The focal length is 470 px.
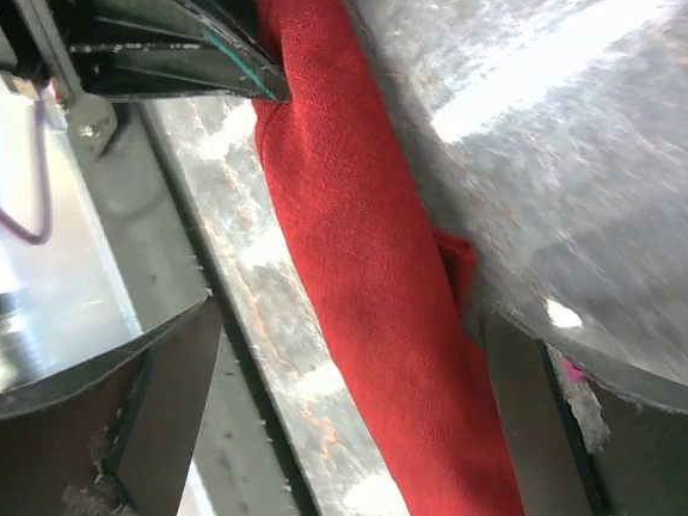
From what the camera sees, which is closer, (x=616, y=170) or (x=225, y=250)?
(x=616, y=170)

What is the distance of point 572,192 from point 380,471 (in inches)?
6.59

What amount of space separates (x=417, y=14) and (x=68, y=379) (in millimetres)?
156

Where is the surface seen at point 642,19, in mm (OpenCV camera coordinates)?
(81, -65, 123)

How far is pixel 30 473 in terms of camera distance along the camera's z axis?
6.5 centimetres

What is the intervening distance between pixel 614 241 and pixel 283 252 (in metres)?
0.157

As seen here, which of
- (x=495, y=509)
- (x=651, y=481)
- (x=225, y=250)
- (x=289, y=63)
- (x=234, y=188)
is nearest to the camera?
(x=651, y=481)

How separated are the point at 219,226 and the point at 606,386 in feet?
0.783

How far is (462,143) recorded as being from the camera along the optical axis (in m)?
0.167

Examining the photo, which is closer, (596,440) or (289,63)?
(596,440)

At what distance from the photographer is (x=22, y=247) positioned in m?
0.564

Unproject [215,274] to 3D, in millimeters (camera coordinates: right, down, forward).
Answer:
(-82, 10, 300)

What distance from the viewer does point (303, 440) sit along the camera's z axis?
0.276 meters

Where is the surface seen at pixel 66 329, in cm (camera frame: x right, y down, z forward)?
(-30.9, 7.9, 52.5)

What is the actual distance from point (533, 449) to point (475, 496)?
5.5 centimetres

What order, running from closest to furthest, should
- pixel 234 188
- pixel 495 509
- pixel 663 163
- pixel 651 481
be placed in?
pixel 651 481, pixel 663 163, pixel 495 509, pixel 234 188

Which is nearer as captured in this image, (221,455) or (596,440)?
(596,440)

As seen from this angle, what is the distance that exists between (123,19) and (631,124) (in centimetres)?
16.8

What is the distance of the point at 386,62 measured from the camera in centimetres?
18.0

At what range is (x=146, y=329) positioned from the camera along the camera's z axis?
0.377 m

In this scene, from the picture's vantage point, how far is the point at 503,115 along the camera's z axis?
0.154m

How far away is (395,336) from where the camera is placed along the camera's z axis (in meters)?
0.163

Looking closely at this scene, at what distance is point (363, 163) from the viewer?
168mm
